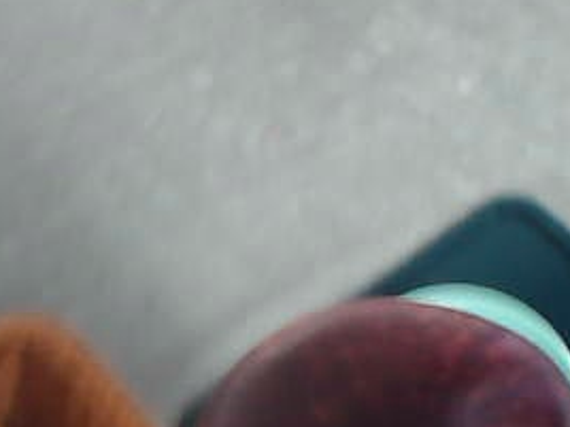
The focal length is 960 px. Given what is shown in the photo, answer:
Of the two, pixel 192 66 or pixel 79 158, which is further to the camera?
pixel 192 66

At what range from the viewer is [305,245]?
0.588 m

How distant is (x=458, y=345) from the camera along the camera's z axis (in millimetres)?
114

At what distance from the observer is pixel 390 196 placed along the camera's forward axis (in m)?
0.608

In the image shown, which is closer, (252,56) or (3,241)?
(3,241)

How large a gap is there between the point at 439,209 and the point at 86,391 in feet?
0.816

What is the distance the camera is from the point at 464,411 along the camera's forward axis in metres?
0.106

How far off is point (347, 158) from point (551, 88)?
0.515 feet

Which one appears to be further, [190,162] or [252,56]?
[252,56]

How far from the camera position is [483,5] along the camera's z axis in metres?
0.706

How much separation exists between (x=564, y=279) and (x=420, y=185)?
110 mm

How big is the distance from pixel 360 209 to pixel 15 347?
0.223 meters

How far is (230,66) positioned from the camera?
2.202 feet

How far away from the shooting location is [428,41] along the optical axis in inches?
26.95

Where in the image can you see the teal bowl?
[520, 326]

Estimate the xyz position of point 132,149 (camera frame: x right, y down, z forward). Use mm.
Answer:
(-95, -40, 630)

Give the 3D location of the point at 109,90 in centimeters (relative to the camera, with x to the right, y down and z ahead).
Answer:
(-11.4, -8.0, 65.8)

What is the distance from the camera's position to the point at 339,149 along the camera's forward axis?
2.065 feet
